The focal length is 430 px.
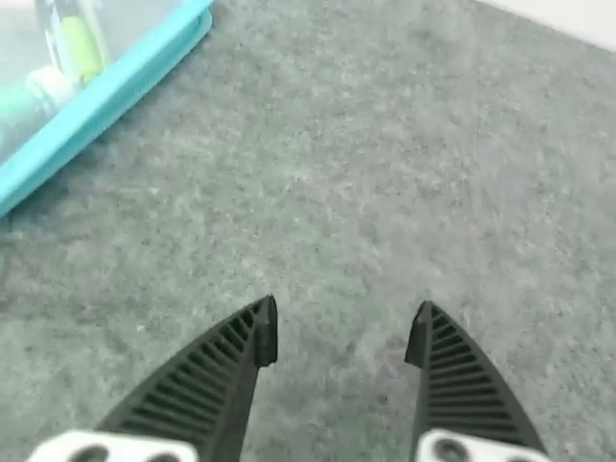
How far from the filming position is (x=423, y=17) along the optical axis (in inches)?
12.70

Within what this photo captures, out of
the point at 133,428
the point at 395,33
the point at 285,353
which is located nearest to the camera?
the point at 133,428

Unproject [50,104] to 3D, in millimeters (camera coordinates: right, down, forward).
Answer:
(-129, -61, 210)

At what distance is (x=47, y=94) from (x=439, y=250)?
21.0 centimetres

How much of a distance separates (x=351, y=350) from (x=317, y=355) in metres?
0.016

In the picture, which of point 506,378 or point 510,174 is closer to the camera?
point 506,378

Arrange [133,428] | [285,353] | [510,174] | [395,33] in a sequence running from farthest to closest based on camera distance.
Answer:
1. [395,33]
2. [510,174]
3. [285,353]
4. [133,428]

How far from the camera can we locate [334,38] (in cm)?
28.9

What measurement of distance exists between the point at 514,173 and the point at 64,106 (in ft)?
0.820

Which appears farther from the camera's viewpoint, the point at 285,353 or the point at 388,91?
the point at 388,91

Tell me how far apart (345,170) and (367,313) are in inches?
3.19

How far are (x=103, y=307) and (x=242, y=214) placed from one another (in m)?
0.071

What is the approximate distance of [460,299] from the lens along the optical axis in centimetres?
21.3

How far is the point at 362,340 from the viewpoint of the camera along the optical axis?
7.49 inches

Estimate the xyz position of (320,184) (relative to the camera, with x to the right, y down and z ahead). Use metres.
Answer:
(0.002, -0.025, 0.228)

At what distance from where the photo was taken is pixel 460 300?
0.696 ft

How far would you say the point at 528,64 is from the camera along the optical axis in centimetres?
32.7

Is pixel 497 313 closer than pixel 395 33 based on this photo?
Yes

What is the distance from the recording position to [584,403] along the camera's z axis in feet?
0.660

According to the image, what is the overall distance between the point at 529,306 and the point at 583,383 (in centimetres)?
4.2

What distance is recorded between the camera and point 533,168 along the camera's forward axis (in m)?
0.272

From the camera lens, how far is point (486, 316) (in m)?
0.212

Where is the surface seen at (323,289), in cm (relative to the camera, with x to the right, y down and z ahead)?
(0.3, 2.6, 19.8)
